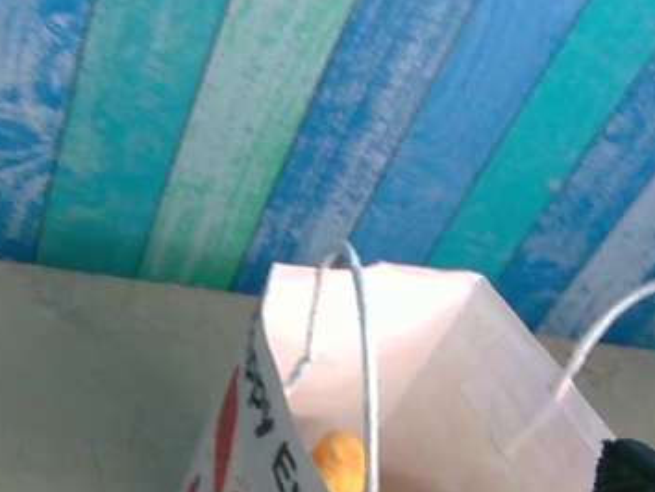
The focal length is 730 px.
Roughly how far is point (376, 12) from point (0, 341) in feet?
1.272

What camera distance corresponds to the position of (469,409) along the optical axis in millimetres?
381

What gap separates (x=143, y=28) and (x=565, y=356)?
1.956 ft

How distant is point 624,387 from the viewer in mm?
849

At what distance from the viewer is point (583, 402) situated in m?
0.328

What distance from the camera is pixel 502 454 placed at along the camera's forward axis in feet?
1.189

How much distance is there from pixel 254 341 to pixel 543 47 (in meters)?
0.449

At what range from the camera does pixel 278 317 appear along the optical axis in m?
0.321

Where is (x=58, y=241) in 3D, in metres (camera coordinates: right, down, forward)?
(-0.240, -0.004, 0.623)

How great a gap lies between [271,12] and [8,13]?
0.630 feet

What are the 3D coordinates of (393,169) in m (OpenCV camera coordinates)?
(0.059, -0.071, 0.672)

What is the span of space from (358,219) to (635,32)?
28.9 centimetres

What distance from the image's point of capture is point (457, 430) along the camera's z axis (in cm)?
38.8

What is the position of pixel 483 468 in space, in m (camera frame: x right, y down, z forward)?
(0.077, 0.111, 0.372)

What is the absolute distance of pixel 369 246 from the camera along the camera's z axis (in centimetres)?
72.6

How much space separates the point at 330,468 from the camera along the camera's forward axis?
33.8 centimetres

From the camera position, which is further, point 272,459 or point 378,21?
point 378,21

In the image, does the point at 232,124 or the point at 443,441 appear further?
the point at 232,124

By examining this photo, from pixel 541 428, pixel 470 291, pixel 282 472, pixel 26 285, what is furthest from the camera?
pixel 26 285

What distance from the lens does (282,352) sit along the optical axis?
1.098ft

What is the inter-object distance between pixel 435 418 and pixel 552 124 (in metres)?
0.381

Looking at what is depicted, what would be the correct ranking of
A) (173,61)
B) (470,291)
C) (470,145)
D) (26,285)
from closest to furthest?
1. (470,291)
2. (173,61)
3. (26,285)
4. (470,145)

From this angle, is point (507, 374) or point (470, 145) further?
point (470, 145)
